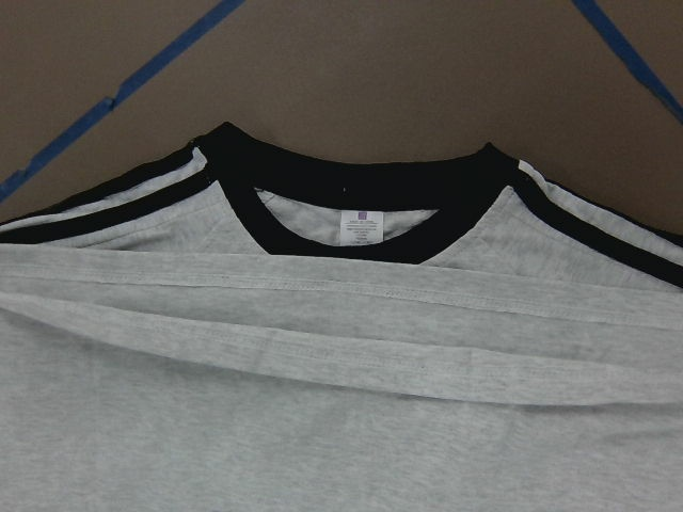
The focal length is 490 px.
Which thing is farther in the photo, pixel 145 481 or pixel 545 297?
pixel 145 481

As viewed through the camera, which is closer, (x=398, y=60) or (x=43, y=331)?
(x=398, y=60)

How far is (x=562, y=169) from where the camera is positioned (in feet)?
0.948

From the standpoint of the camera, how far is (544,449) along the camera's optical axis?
28.4 cm

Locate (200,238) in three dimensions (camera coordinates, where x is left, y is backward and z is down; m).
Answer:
(0.090, -0.313, -0.010)

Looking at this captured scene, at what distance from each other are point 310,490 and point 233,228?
16.7 centimetres

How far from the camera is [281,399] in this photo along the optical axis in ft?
0.991

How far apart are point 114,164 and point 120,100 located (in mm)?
42

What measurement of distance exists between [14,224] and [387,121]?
25.2 centimetres

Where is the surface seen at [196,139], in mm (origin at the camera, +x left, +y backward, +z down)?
(92, -313, -73)

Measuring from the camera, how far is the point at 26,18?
0.330m

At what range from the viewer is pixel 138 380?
0.313 m

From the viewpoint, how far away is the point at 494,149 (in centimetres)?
29.2

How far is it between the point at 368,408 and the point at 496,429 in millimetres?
75

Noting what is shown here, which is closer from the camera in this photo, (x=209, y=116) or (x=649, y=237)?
(x=649, y=237)

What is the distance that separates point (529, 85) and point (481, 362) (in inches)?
6.51

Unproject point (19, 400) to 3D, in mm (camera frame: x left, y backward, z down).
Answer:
(212, -323, 96)

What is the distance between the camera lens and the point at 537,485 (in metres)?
0.284

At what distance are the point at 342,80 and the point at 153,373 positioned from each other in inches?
8.61

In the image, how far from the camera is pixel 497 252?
0.292 m

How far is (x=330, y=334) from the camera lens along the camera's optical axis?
303mm
